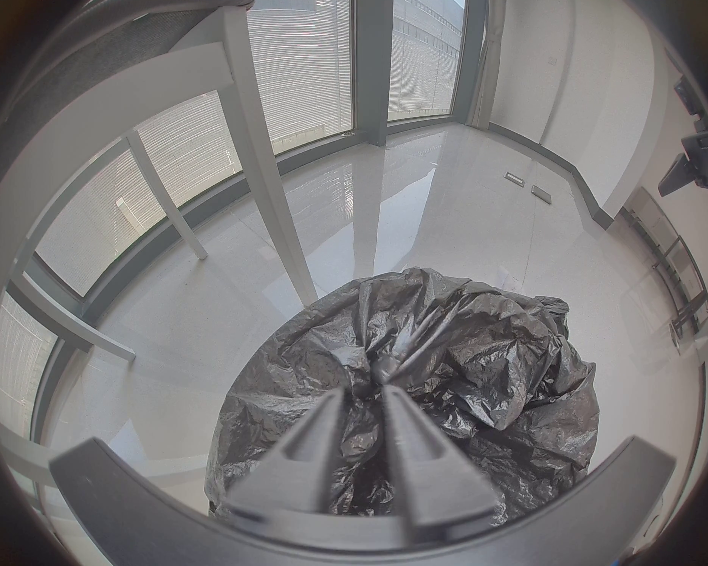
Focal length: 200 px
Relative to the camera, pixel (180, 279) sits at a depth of 16.7 in.
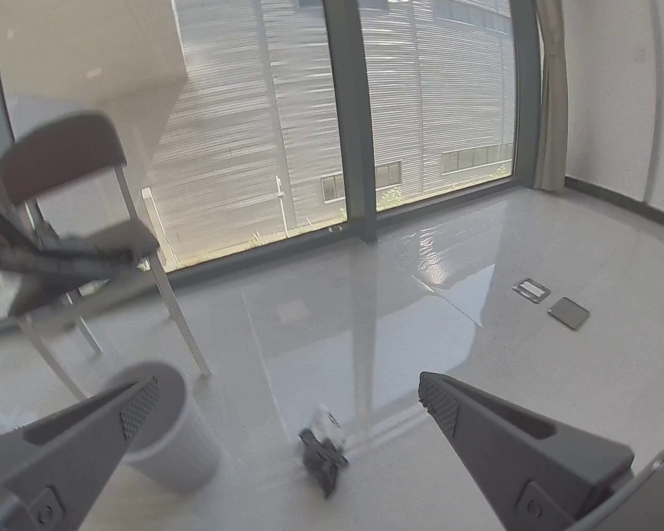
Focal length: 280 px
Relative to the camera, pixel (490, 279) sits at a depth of 40.6 in.
